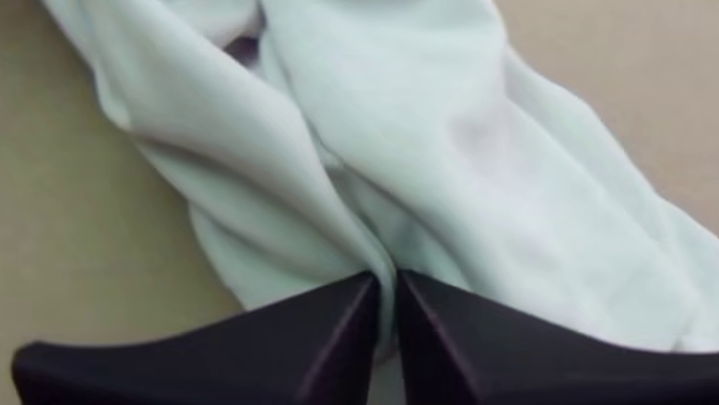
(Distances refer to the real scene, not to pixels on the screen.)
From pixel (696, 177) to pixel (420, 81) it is sixteen centimetres.
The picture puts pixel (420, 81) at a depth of twelve centimetres.
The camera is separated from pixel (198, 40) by eleven centimetres.
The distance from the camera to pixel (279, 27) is twelve centimetres.
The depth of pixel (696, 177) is nineteen centimetres.
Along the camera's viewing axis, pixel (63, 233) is fourteen centimetres out.
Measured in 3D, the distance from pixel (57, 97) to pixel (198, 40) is nine centimetres.
